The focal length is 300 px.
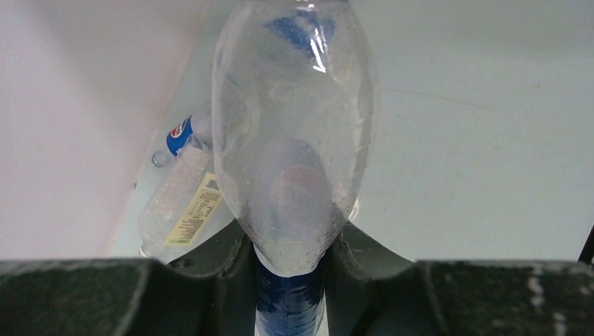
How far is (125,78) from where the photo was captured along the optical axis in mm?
612

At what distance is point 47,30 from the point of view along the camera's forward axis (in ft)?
1.663

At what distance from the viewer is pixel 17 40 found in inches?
19.15

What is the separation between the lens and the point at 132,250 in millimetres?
623

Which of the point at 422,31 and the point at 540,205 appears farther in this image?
the point at 422,31

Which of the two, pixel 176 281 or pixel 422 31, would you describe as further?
pixel 422 31

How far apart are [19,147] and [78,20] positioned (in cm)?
24.8

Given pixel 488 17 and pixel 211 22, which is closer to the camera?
pixel 488 17

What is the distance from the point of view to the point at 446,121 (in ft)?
1.033

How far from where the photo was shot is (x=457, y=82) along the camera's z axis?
0.318 meters

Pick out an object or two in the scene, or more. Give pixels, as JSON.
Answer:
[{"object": "clear bottle", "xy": [294, 140]}]

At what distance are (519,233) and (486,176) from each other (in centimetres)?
5.7

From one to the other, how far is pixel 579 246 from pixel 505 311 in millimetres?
291

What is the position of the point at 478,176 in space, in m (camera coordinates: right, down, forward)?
(0.171, 0.008, 0.287)

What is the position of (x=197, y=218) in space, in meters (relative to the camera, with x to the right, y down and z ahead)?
(-0.156, 0.077, 0.463)

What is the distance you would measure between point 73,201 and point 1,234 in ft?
0.386

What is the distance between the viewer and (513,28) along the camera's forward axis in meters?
0.297

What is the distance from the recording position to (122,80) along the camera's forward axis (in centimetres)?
60.8
